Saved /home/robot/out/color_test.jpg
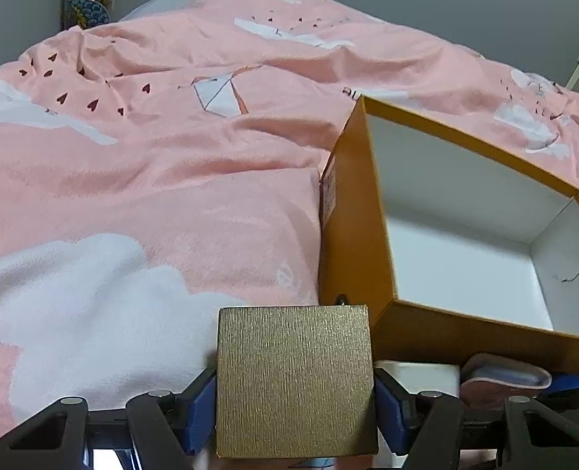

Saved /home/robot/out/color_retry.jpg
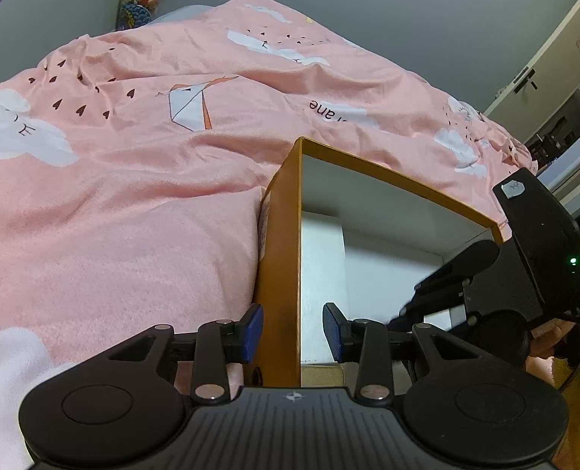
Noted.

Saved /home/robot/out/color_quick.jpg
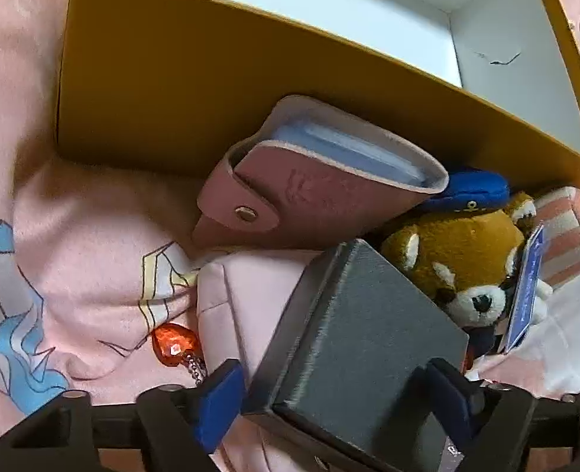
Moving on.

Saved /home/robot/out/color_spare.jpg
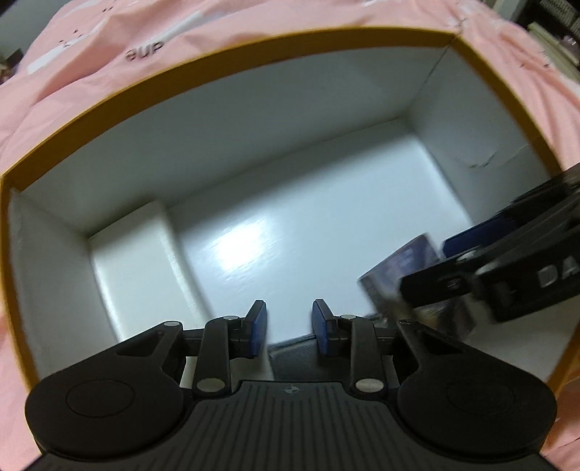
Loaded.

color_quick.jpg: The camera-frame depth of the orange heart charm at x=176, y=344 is 17.4 cm.
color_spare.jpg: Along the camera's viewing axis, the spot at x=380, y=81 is 16.9 cm out.
